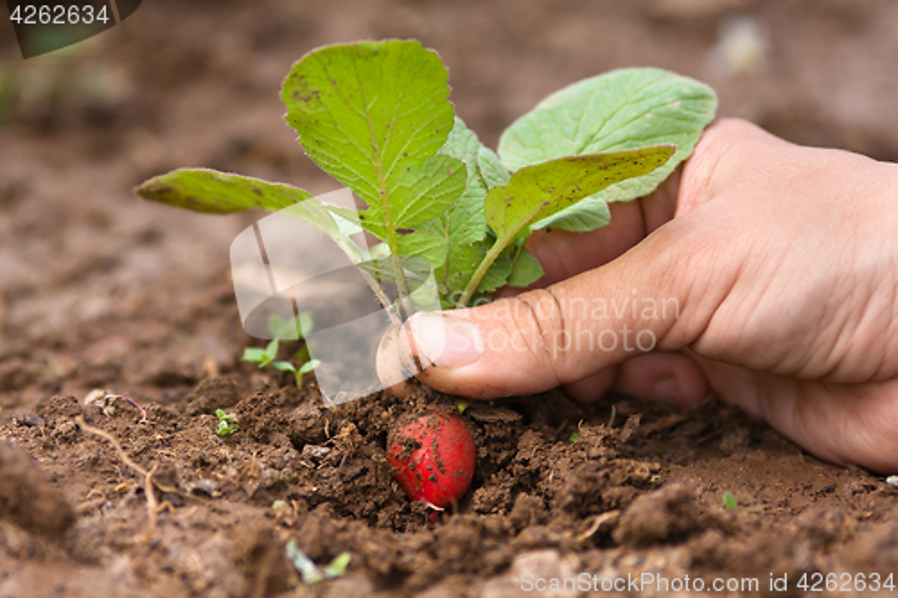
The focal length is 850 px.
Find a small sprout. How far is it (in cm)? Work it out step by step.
Position in the image: (277, 365)
Edges: (243, 351), (311, 370)
Apparent size = sqrt((311 - 243)^2 + (370 - 351)^2) = 71 px
Actual size: about 2.0 cm
Depth = focal length * actual size / apparent size = 850 * 2.0 / 71 = 23.9 cm
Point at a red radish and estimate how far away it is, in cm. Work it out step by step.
Position in the image: (433, 458)
Edges: (424, 415), (442, 509)
Apparent size = sqrt((442 - 424)^2 + (509 - 415)^2) = 96 px
Actual size: about 2.3 cm
Depth = focal length * actual size / apparent size = 850 * 2.3 / 96 = 20.4 cm
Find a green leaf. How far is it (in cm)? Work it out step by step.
Position in the image: (374, 126)
Edges: (352, 43), (406, 313)
Apparent size = sqrt((406 - 352)^2 + (313 - 43)^2) = 275 px
Actual size: about 6.1 cm
Depth = focal length * actual size / apparent size = 850 * 6.1 / 275 = 18.9 cm
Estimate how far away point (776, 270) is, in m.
0.194
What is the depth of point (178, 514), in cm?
17.3
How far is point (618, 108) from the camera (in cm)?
23.0
